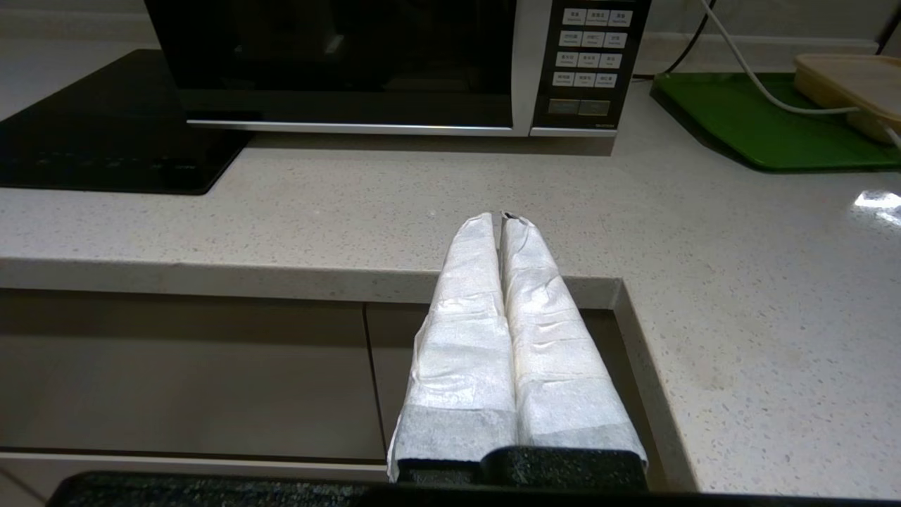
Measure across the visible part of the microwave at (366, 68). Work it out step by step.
True size ≈ 47.8 cm
Edges: (169, 68), (633, 68)
Size in pixels = 633 − 169 = 464 px
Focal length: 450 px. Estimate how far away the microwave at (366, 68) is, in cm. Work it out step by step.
Distance = focal length × true size / size in pixels = 450 × 47.8 / 464 = 46.4 cm
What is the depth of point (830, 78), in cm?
62.2
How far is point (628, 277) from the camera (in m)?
0.383
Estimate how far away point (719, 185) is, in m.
0.493
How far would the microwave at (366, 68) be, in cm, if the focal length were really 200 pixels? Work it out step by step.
Distance = focal length × true size / size in pixels = 200 × 47.8 / 464 = 20.6 cm
